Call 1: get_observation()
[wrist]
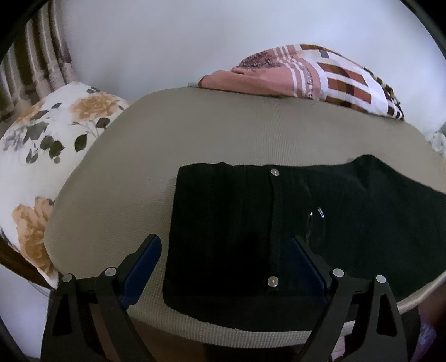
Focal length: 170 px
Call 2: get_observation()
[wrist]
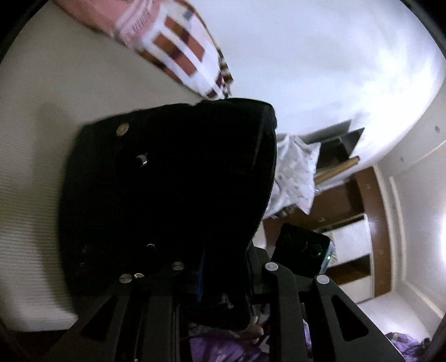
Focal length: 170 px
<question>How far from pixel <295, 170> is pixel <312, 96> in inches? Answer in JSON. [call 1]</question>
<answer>{"answer_in": 12.4}</answer>
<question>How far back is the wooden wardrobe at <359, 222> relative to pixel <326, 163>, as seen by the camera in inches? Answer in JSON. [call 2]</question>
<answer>{"answer_in": 31.1}</answer>
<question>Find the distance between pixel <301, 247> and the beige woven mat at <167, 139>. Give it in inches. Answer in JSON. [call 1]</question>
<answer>{"answer_in": 12.0}</answer>
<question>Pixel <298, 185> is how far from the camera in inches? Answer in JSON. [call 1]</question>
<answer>{"answer_in": 6.9}</answer>
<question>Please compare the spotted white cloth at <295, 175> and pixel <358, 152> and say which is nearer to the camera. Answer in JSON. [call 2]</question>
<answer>{"answer": "spotted white cloth at <295, 175>"}</answer>
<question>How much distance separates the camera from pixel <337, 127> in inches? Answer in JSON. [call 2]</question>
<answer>{"answer_in": 47.1}</answer>
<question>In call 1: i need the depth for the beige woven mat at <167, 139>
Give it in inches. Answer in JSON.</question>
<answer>{"answer_in": 12.4}</answer>
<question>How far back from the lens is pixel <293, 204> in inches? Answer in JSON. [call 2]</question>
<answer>{"answer_in": 47.7}</answer>
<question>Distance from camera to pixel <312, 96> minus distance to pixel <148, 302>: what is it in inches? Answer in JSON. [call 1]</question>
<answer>{"answer_in": 8.4}</answer>
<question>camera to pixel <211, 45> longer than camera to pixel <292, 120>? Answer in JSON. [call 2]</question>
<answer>{"answer": false}</answer>
